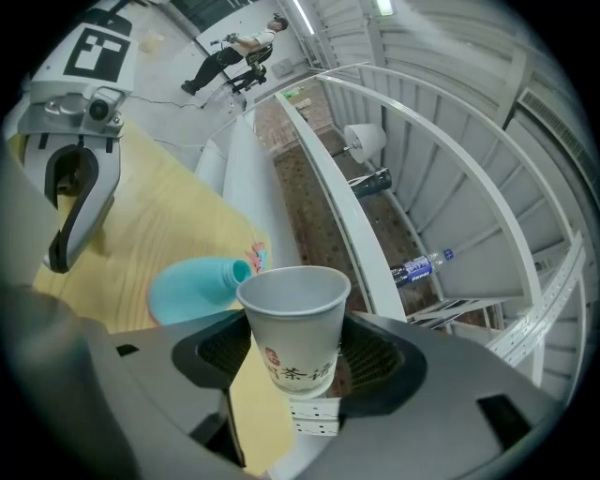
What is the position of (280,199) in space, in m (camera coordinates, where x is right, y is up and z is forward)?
(-0.135, 0.359, 1.161)

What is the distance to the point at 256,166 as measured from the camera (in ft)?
3.158

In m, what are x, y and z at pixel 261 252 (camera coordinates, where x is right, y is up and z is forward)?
(-0.100, -0.031, 0.391)

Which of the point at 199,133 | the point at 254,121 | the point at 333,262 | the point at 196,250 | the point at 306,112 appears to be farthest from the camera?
the point at 254,121

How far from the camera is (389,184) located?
0.444m

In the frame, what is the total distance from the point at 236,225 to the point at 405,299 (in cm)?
93.6

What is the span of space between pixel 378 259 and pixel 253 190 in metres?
0.746

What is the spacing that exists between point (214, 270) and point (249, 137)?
141.6 cm

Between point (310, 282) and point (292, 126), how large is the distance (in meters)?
2.419

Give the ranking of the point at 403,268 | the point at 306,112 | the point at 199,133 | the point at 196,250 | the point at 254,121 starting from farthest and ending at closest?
1. the point at 254,121
2. the point at 306,112
3. the point at 199,133
4. the point at 403,268
5. the point at 196,250

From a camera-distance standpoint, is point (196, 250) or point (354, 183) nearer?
point (196, 250)

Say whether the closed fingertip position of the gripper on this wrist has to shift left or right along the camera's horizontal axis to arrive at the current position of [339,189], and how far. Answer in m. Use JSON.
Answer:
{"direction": "right", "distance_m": 0.118}

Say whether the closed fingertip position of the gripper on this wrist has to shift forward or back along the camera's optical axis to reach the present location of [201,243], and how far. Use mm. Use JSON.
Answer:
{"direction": "forward", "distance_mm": 126}

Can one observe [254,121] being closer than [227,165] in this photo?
No

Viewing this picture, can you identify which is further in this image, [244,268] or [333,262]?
[333,262]

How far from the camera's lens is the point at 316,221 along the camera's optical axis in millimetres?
1098

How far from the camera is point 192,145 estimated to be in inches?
47.80

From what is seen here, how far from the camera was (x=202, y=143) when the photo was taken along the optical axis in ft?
4.153

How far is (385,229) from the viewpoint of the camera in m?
0.869

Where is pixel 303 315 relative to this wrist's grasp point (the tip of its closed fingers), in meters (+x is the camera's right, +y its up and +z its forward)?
(0.009, 0.025, -0.056)

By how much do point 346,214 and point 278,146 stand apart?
1.555 meters

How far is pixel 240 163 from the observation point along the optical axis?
757mm

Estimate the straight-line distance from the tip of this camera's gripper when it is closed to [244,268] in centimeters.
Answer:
5.0

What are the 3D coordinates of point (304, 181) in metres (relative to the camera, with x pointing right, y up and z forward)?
(0.071, 0.580, 1.298)

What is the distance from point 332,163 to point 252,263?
0.365 metres

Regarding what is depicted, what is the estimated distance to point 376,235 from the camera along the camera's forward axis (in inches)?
34.74

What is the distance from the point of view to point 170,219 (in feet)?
0.607
